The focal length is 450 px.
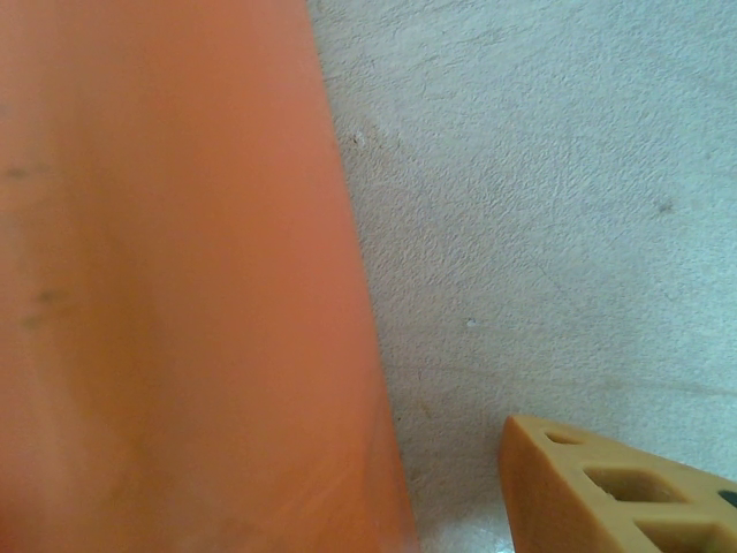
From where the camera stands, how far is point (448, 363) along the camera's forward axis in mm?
94

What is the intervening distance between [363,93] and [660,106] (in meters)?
0.06

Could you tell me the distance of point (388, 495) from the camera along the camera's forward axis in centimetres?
9.7

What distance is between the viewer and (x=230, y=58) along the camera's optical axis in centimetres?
8.7

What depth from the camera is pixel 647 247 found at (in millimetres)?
86

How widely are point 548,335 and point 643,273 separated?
2.1 cm

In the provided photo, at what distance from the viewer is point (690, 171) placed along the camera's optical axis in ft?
0.27

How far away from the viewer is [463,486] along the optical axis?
97 millimetres

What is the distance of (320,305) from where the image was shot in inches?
3.61

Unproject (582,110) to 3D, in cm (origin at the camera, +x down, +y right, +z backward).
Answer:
(-3.1, 4.1, -8.5)

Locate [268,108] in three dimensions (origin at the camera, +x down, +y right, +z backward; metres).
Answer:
(-0.033, -0.019, -0.089)

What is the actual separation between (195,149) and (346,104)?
1.21 inches

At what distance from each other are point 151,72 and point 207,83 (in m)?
0.01

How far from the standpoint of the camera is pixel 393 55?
0.09 metres
